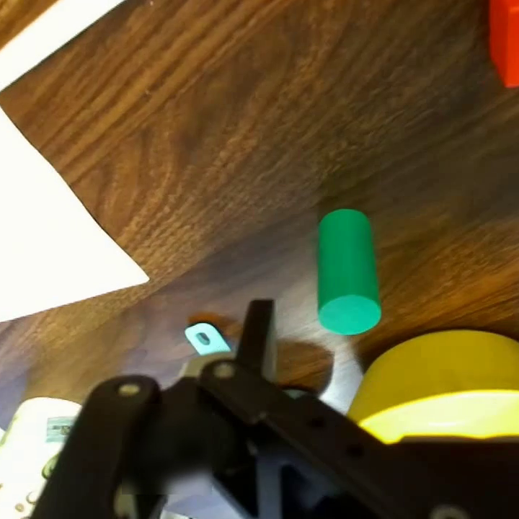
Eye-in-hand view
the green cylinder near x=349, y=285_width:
2.7 cm
